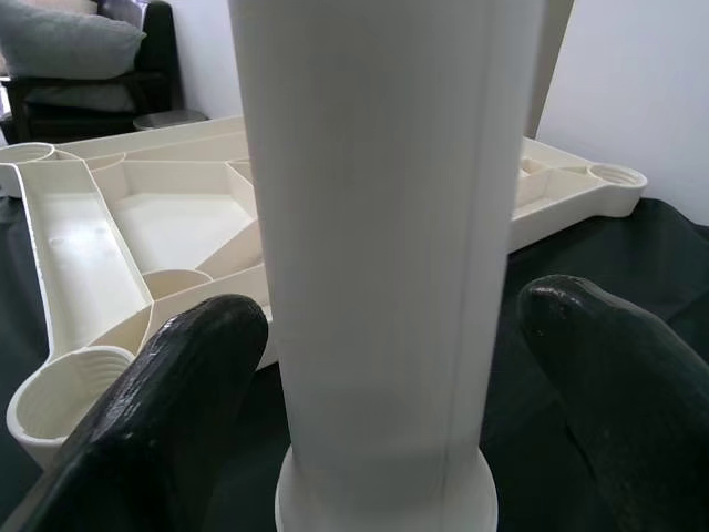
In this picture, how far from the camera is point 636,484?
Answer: about 2.6 inches
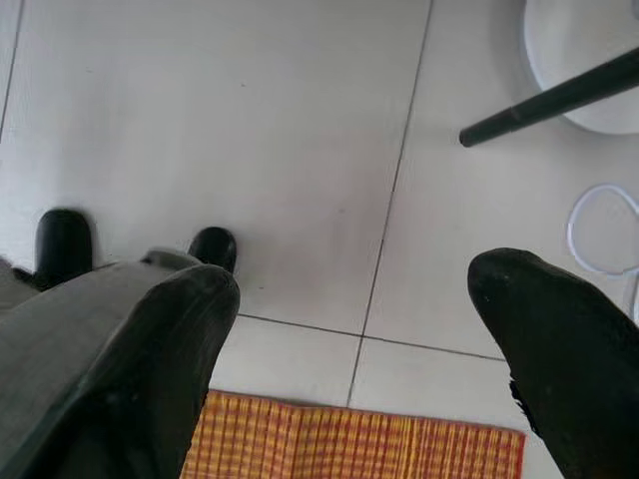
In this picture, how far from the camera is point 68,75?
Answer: about 22.3 inches
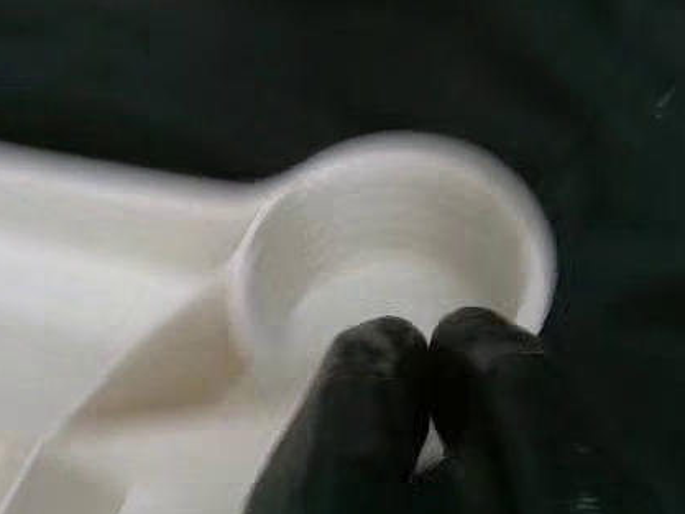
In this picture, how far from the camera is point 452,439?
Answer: about 3.2 inches
